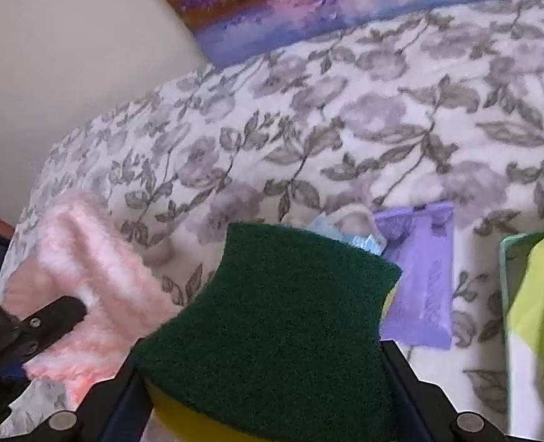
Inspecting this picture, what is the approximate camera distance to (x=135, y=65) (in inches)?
23.16

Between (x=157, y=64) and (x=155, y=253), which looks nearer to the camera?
(x=155, y=253)

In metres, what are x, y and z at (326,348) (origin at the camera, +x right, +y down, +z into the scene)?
(0.015, 0.034, 0.099)

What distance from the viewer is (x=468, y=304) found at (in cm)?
22.2

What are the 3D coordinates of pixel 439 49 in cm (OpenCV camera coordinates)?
(16.7, -17.2, 33.1)

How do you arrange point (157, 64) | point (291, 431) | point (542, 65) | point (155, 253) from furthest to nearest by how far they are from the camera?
point (157, 64) > point (155, 253) > point (542, 65) > point (291, 431)

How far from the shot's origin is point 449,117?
0.29 m

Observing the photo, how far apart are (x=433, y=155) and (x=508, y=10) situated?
8.51 inches

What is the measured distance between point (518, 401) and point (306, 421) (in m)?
0.18

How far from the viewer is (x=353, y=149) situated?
1.077ft

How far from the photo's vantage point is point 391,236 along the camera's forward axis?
24.5 cm

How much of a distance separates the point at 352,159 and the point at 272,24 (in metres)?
0.23

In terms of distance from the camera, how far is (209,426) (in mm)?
84

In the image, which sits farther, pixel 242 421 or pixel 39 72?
pixel 39 72

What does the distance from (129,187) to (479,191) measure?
1.360 ft

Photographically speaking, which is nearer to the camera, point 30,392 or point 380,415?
point 380,415

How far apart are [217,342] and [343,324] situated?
0.04 meters

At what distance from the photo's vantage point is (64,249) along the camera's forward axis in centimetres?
18.3

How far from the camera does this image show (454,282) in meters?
0.23

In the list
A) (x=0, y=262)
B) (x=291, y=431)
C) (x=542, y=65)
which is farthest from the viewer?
(x=0, y=262)

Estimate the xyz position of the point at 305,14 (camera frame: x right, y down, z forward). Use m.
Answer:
(0.041, -0.251, 0.416)

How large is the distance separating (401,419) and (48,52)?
2.469 ft

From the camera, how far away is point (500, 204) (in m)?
0.24
